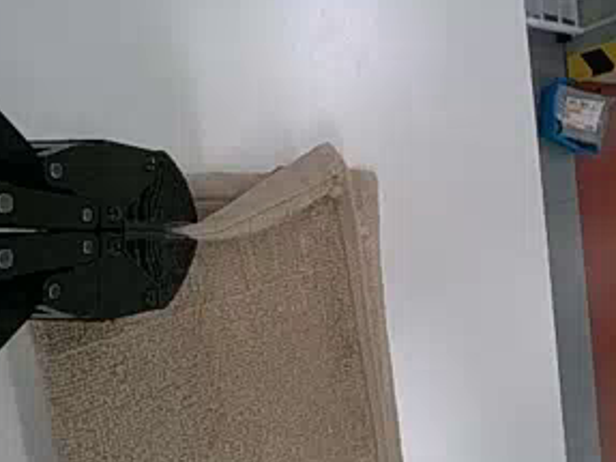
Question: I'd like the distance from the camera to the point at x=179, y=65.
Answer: About 24.6 cm

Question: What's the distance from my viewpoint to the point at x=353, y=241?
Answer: About 27.6 cm

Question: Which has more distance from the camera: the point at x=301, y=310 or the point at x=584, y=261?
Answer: The point at x=584, y=261

